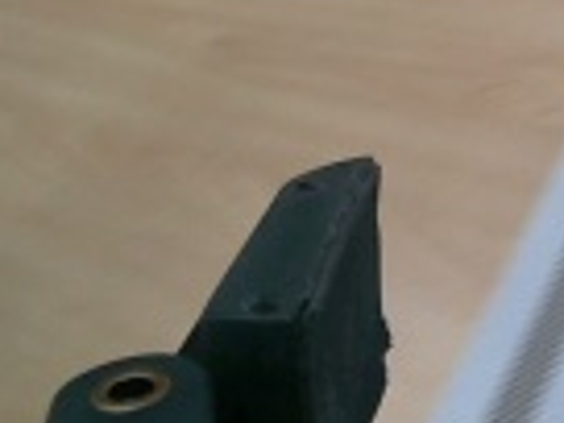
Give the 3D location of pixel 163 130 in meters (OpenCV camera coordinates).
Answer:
(-0.041, -0.030, 0.355)

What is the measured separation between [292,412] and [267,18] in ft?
1.02

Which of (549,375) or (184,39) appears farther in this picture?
(184,39)

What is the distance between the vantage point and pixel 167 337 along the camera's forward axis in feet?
0.95

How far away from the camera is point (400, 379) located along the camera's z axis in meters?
0.24

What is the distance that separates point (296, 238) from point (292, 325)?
0.01 m

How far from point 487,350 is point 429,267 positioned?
3.5cm

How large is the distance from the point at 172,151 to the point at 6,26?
0.15m

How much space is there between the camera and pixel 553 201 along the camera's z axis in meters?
0.25

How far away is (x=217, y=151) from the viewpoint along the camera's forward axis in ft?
1.10

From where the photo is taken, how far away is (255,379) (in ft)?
0.24

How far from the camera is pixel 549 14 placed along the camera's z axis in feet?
0.98

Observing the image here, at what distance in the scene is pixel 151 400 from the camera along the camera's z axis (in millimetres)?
71

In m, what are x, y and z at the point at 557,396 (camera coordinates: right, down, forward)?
(0.068, 0.046, 0.218)

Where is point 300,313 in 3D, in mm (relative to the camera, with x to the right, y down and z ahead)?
(2, 8, 73)

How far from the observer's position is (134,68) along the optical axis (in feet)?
1.28

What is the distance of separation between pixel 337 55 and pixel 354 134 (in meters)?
0.04

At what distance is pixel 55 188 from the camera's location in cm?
36.3
